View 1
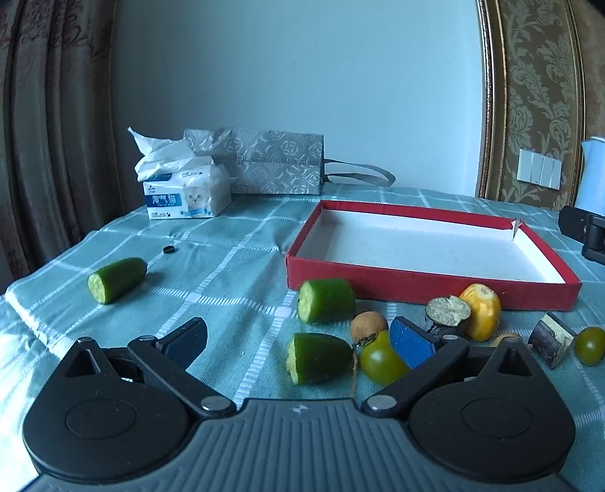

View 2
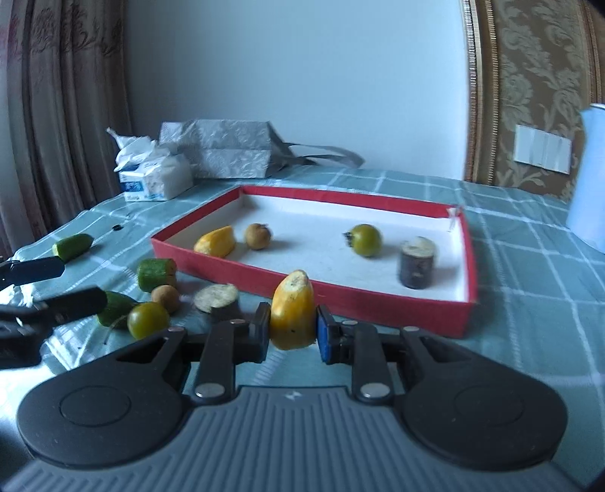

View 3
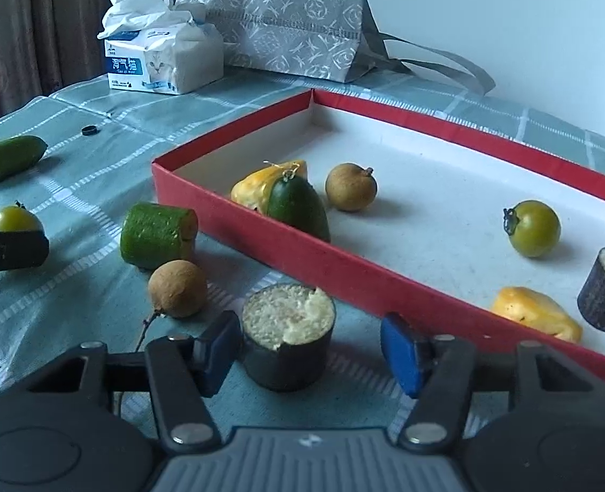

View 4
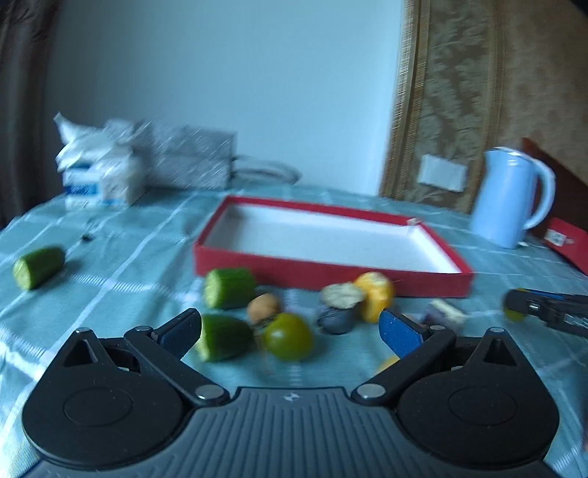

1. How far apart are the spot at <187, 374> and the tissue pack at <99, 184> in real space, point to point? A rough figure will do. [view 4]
Straight line: 17 in.
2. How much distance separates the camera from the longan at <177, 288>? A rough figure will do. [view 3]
Close to 7 in.
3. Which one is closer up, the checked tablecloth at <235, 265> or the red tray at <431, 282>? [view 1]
Going with the red tray.
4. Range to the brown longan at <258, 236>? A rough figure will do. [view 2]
12 in, roughly.
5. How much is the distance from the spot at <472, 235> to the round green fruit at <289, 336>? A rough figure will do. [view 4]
I'd say 23 in.
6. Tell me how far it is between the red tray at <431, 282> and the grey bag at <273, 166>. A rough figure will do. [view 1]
Roughly 16 in.
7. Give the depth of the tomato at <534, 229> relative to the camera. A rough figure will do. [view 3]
It's 8 in away.
